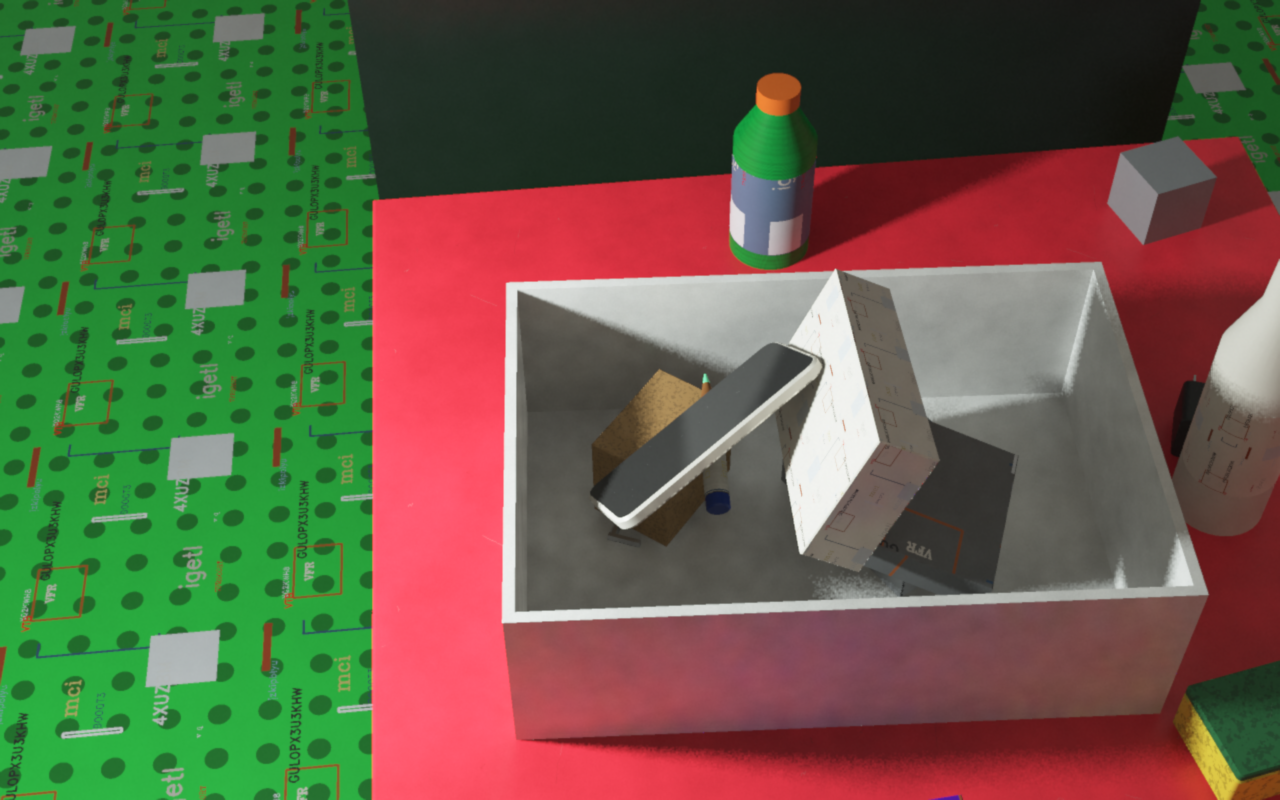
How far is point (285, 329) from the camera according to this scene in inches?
84.64

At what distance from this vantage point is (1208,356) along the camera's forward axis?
1205mm

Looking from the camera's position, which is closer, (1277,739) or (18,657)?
(1277,739)

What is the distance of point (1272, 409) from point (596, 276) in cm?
48.8

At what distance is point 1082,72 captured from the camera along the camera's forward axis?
58.58 inches

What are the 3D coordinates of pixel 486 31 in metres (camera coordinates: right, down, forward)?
(-0.125, -0.299, 1.392)

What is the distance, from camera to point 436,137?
1.468 meters

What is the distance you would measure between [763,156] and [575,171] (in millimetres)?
352

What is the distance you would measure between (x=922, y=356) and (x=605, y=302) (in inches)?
8.64

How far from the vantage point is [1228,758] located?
0.949m

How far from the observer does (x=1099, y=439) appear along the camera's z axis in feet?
3.584

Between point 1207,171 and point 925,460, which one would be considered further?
point 1207,171

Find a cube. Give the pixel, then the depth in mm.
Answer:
(1161,190), 1247 mm

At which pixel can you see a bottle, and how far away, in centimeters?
[773,178], 120.1 centimeters

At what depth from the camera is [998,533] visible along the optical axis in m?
0.980

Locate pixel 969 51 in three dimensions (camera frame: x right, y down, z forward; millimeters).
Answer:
(280, -296, 1458)

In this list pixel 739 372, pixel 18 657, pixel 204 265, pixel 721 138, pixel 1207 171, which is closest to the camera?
pixel 739 372

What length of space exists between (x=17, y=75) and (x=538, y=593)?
1764 millimetres

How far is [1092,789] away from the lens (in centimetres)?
97.9
